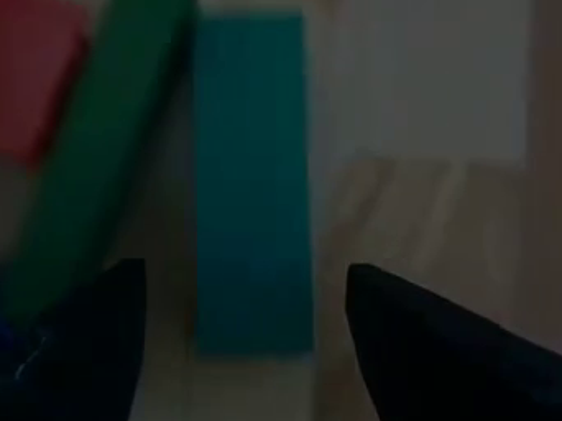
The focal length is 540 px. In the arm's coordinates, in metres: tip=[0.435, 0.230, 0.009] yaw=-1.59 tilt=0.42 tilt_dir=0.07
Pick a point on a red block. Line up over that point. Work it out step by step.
Red block: pixel (17, 40)
Going straight down, the gripper lands at: (255, 281)
Error right in the image ~ -0.042 m
Error up in the image ~ 0.044 m
Image right, in the arm's axes = (cos(yaw), sin(yaw)) = (cos(-1.59), sin(-1.59)) = (-0.019, -1.000)
Image up, in the arm's axes = (-sin(yaw), cos(yaw)) = (1.000, -0.019)
Move = error right * image right + error up * image up = -0.042 * (-0.019, -1.000) + 0.044 * (1.000, -0.019) = (0.045, 0.041) m
Goal = tip + move = (0.435, 0.230) + (0.045, 0.041) = (0.480, 0.271) m
Length of the move = sqrt(0.045**2 + 0.041**2) = 0.061 m
Already lined up (within 0.02 m)? 0.061 >= 0.02, so no
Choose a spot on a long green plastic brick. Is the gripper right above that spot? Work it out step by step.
Long green plastic brick: pixel (148, 18)
Going straight down, the gripper lands at: (255, 281)
Error right in the image ~ -0.020 m
Error up in the image ~ 0.050 m
Image right, in the arm's axes = (cos(yaw), sin(yaw)) = (cos(-1.59), sin(-1.59)) = (-0.019, -1.000)
Image up, in the arm's axes = (-sin(yaw), cos(yaw)) = (1.000, -0.019)
Move = error right * image right + error up * image up = -0.020 * (-0.019, -1.000) + 0.050 * (1.000, -0.019) = (0.050, 0.019) m
Goal = tip + move = (0.435, 0.230) + (0.050, 0.019) = (0.485, 0.249) m
Length of the move = sqrt(0.050**2 + 0.019**2) = 0.053 m
Lined up (within 0.02 m)? 0.053 >= 0.02, so no
